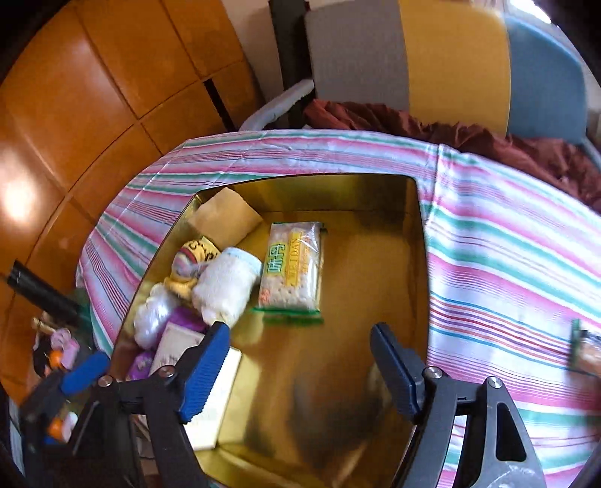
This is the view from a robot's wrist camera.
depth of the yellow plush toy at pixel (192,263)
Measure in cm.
21.8 centimetres, roughly.
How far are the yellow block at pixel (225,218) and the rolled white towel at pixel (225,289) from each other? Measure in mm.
roughly 94 millimetres
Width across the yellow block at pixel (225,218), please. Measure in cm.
Approximately 6.0 centimetres.
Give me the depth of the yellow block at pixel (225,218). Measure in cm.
Maybe 24.8 centimetres.
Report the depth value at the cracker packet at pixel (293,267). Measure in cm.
Roughly 20.9 centimetres from the viewpoint.
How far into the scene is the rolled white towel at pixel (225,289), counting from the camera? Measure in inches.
About 7.6 inches.
